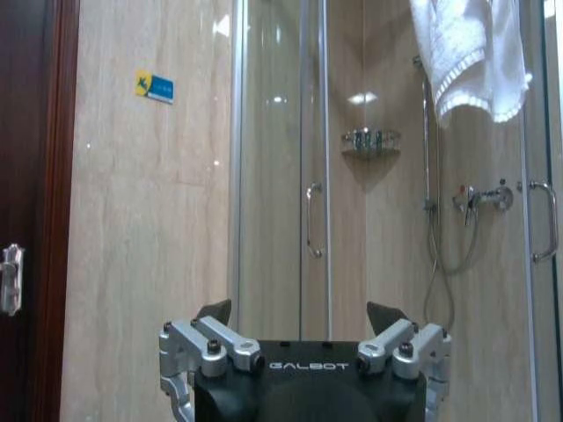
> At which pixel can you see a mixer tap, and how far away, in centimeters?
(479, 198), 115.9cm
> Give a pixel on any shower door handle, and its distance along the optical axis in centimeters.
(308, 220), 80.5cm
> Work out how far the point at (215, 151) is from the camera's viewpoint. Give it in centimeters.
Approx. 108.6cm
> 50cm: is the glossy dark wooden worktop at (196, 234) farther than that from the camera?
Glossy dark wooden worktop not found
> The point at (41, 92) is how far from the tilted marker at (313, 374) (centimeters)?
Tilted marker not found
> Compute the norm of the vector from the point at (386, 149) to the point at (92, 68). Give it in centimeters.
Approx. 127.4cm
